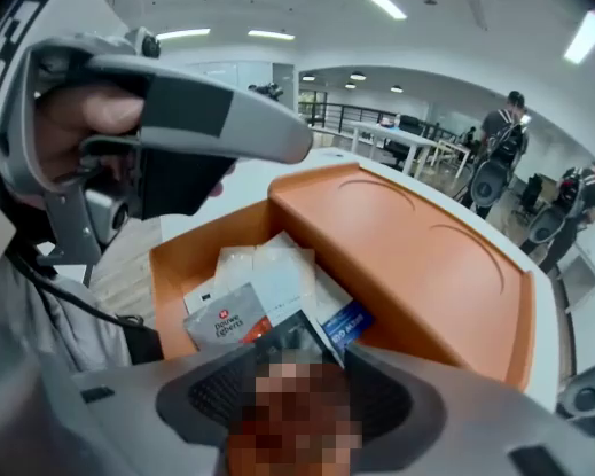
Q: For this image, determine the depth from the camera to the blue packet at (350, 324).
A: 116 millimeters
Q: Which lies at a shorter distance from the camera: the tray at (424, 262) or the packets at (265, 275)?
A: The tray
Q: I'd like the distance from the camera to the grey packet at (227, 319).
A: 109 millimeters
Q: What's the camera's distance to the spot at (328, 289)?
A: 134 millimeters
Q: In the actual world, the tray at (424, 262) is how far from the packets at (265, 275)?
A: 118 millimeters
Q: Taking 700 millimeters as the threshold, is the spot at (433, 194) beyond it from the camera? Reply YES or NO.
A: NO
